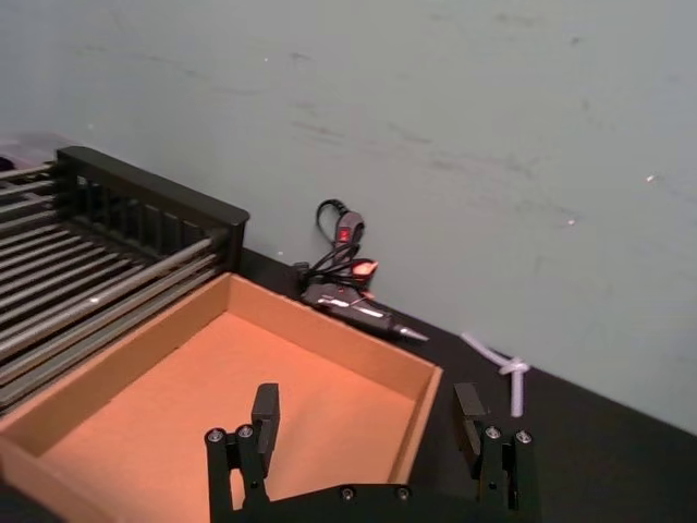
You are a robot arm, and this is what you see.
Which is farther away in this picture, the point at (x=393, y=52) or the point at (x=232, y=98)?
Answer:
Between the point at (x=393, y=52) and the point at (x=232, y=98), the object deeper in the scene is the point at (x=232, y=98).
Which sits closer to the camera, the point at (x=642, y=195) or the point at (x=468, y=275), in this frame?
Answer:
Of the two, the point at (x=642, y=195) and the point at (x=468, y=275), the one nearest the camera is the point at (x=642, y=195).
Depth-wise, which is further back, the point at (x=248, y=475) or the point at (x=60, y=37)?
Answer:
Of the two, the point at (x=248, y=475) and the point at (x=60, y=37), the farther is the point at (x=60, y=37).
Next, the distance between the point at (x=60, y=37) and the point at (x=516, y=399). Measure in cm.
Answer:
Measured point to point, the point at (x=60, y=37) and the point at (x=516, y=399) are 64.1cm apart.
Give me the range from the camera to the point at (x=516, y=399). Measure in cm.
Answer:
The range from the camera to the point at (x=516, y=399) is 37.1cm.
